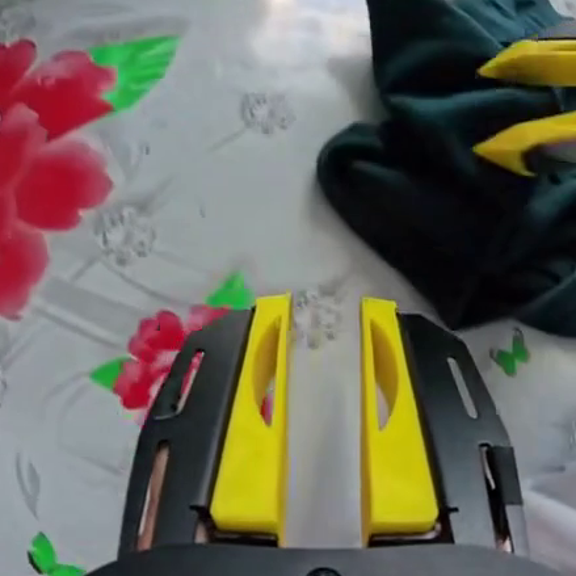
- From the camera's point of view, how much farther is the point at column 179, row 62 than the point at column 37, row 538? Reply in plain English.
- Just about 9.5 cm.
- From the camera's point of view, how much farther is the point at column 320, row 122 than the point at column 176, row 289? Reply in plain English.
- Just about 5.0 cm.
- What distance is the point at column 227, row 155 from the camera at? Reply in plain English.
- Maybe 26.9 cm.
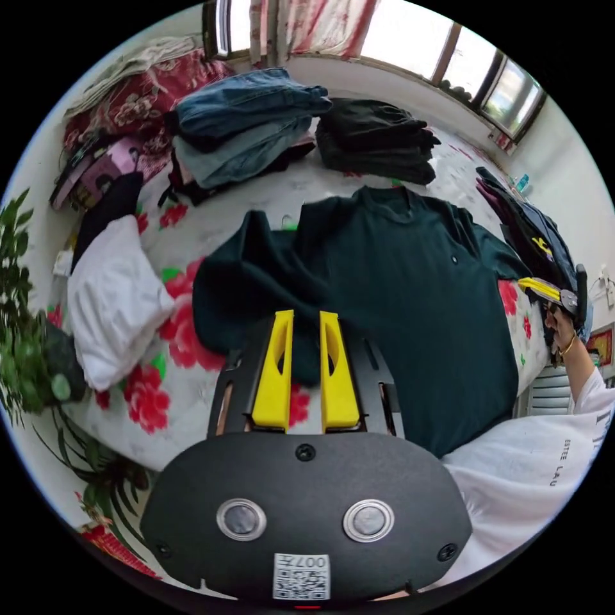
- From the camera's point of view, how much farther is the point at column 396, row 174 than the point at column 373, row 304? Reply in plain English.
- Just about 13.0 cm.
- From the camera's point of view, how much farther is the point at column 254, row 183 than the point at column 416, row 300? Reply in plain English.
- Just about 8.2 cm.
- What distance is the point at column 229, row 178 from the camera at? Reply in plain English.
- Maybe 38.7 cm.
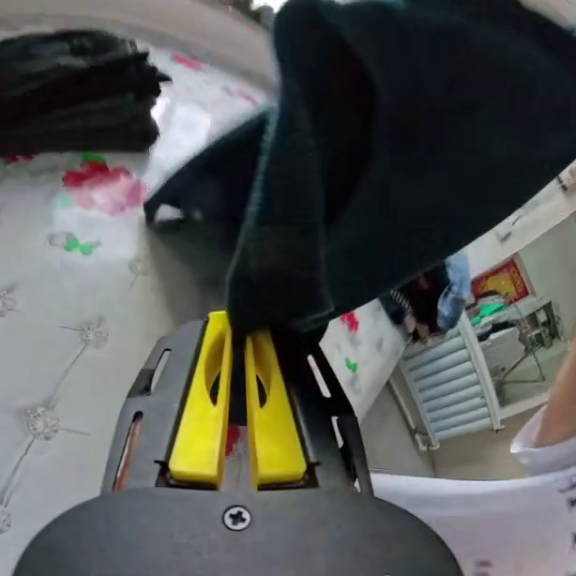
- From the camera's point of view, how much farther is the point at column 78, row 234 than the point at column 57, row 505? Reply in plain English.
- Just about 19.8 cm.
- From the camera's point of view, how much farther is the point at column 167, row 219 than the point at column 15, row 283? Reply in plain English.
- Just about 26.0 cm.
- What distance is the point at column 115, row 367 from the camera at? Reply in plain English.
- Maybe 30.5 cm.
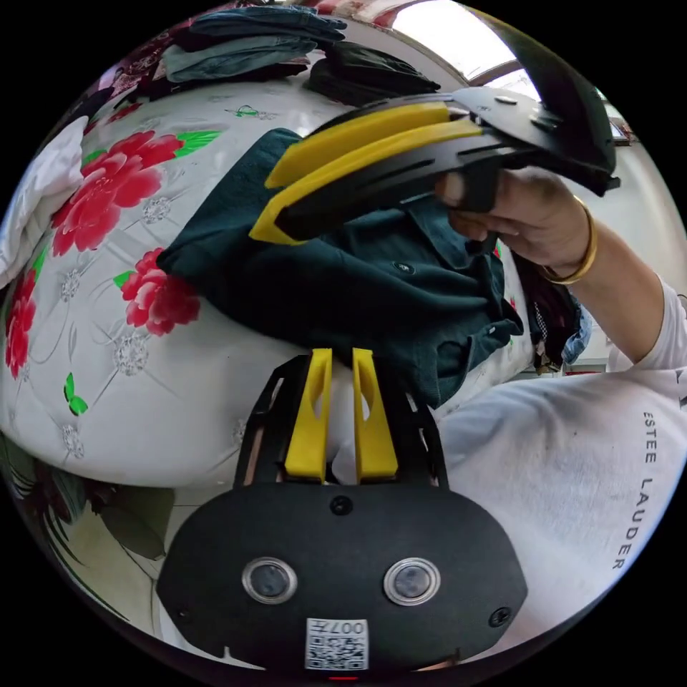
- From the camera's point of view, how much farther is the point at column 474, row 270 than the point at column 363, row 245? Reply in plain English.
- Just about 12.9 cm.
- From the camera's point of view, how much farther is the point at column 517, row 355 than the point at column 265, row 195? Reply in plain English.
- Just about 41.7 cm.
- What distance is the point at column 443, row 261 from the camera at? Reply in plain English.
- Maybe 34.7 cm.
